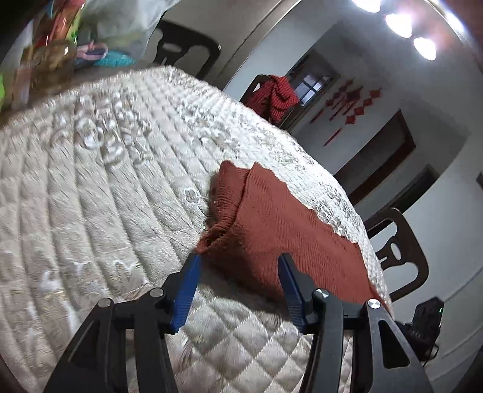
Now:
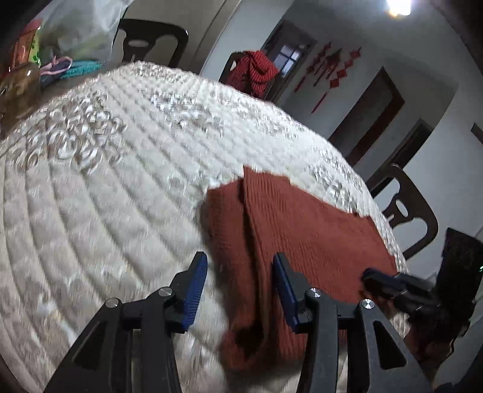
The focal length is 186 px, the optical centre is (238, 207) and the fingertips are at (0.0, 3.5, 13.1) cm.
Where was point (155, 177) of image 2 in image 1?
[173, 186]
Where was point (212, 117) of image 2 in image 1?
[231, 138]
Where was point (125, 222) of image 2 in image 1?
[141, 222]
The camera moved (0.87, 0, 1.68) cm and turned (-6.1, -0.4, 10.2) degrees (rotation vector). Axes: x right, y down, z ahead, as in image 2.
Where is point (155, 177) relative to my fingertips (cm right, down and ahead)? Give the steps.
Same point in image 1: (173, 186)
Lens distortion: too large to triangulate
Depth ≈ 15.7 cm
Right of the camera ≈ -7.7 cm
Down from the camera ≈ -2.8 cm
From the fingertips = (right, down, depth) - fingertips = (-7.7, -2.8, 15.7) - (0.0, 3.5, 13.1) = (-7.7, -6.3, 2.6) cm
Would closing now pinch that exact spot? no
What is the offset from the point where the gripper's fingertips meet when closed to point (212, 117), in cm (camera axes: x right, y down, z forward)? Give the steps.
Same point in image 1: (231, 138)
Lens distortion: small
With the camera's turn undone = (231, 138) rotated by (6.1, 0.4, -10.2) degrees = (218, 117)
Parallax in x = 218 - 212 = 6 px, too small to triangulate
Depth ≈ 30.2 cm
Right of the camera ≈ -4.7 cm
Down from the camera ≈ -16.0 cm
From the fingertips = (right, down, depth) - fingertips = (-4.7, -16.0, 30.2) - (0.0, 3.5, 13.1) = (-4.7, -19.5, 17.1) cm
Would closing now pinch that exact spot? no
